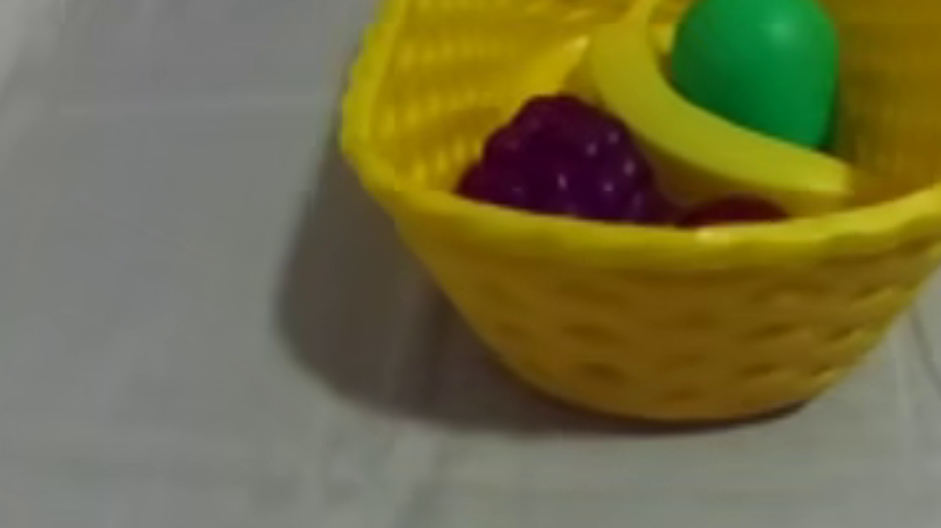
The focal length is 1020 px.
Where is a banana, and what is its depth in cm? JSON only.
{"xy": [701, 132], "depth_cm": 36.1}
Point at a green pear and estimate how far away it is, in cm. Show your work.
Pixel: (759, 53)
Opposite edges: (675, 32), (837, 73)
Size in the image = sqrt((837 - 675)^2 + (73 - 32)^2) = 167 px
True size: about 6.5 cm
Depth = focal length * true size / size in the image = 1020 * 6.5 / 167 = 39.7 cm
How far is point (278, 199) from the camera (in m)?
0.406
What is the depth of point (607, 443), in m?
0.335
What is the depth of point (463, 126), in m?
0.379
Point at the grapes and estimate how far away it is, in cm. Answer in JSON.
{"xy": [563, 158], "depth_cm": 32.2}
